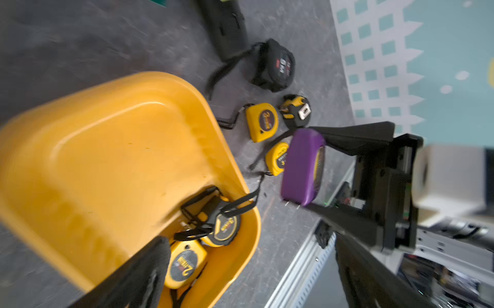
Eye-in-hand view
how much to nudge the hand left or right for the purple tape measure
In m, please. Use signs: + is right.

0.057

Forward distance along the gripper's axis, fingertips to the purple tape measure (m)?

0.085

